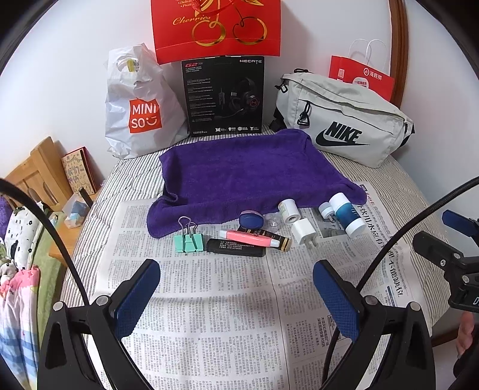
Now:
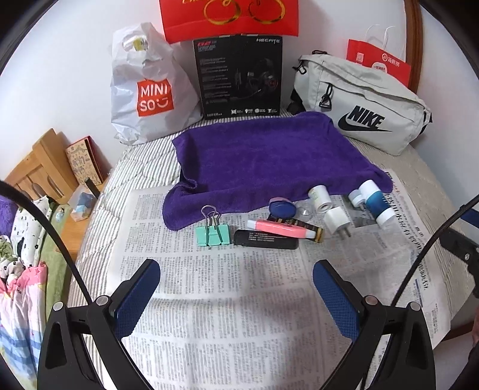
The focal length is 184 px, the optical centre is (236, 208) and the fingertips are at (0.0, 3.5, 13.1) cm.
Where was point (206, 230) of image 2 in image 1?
[183, 238]
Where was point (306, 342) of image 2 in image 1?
[268, 341]
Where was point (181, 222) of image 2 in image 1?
[163, 231]
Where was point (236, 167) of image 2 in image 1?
[214, 183]
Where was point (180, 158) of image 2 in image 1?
[165, 174]
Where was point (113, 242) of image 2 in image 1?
[103, 247]
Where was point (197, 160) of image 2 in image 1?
[180, 176]
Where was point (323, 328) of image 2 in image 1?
[284, 328]
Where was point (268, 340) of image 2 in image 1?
[232, 336]
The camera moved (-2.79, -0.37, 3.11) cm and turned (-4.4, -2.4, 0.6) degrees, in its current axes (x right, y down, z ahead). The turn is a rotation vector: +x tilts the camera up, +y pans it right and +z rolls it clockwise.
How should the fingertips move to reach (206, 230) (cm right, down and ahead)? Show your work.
In image 1: (183, 238)
Lens distortion: too large to triangulate
Depth ≈ 23.1 cm
Right of the camera = (x - centre x) · depth / focal length = (206 - 236) · 23.1 / 184 = -3.8 cm
Down from the camera = (y - centre y) · depth / focal length = (230 - 208) · 23.1 / 184 = 2.8 cm
Offset = (right, down, depth) - fingertips = (-3.8, 2.8, 23.1) - (0.0, 3.5, 13.1) = (-3.8, -0.7, 10.0) cm
Between the fingers? no
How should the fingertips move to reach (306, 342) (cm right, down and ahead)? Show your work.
In image 1: (268, 341)
Lens distortion: too large to triangulate
Depth ≈ 14.6 cm
Right of the camera ≈ 7.3 cm
Down from the camera ≈ 14.2 cm
Offset = (right, down, depth) - fingertips = (7.3, 14.2, 14.6) - (0.0, 3.5, 13.1) = (7.3, 10.7, 1.5) cm
Between the fingers? no
